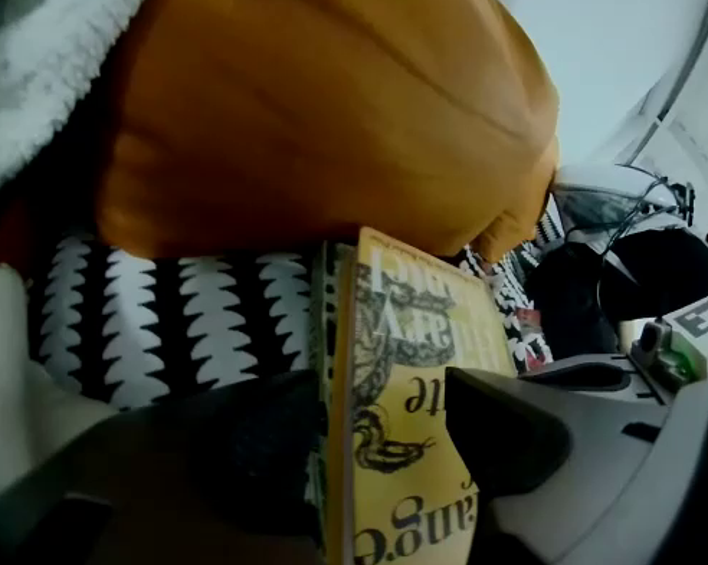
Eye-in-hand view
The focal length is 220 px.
What's the distance between the surface at <464, 153> and the surface at <393, 122>? Report lengths in inches. Say it as you would aloud. Three inches.
please estimate depth for the surface at <203, 285>
Report lengths in inches. Say it as you would aloud. Six inches.
depth of the surface at <504, 223> relative to the surface at <433, 102>, how much more
Report lengths in inches. Say it as you would aloud. Twelve inches.
